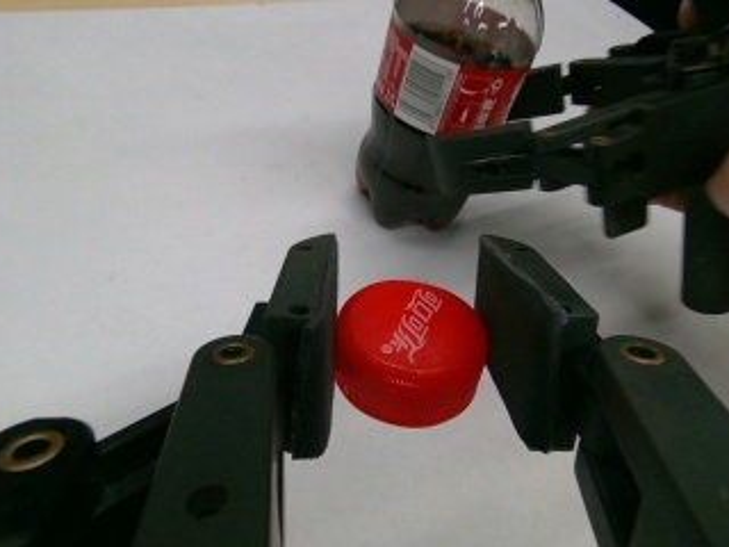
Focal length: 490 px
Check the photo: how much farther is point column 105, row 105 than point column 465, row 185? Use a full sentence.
The camera's distance to point column 105, row 105 is greater than its distance to point column 465, row 185 by 9.0 centimeters.
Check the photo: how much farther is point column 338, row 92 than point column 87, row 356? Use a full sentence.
The camera's distance to point column 338, row 92 is greater than its distance to point column 87, row 356 by 14.0 centimeters.
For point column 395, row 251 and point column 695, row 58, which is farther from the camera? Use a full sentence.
Out of point column 395, row 251 and point column 695, row 58, the one further from the camera is point column 395, row 251.
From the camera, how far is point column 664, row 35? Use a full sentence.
In this image, the depth of point column 664, row 35 is roughly 20.2 centimeters.
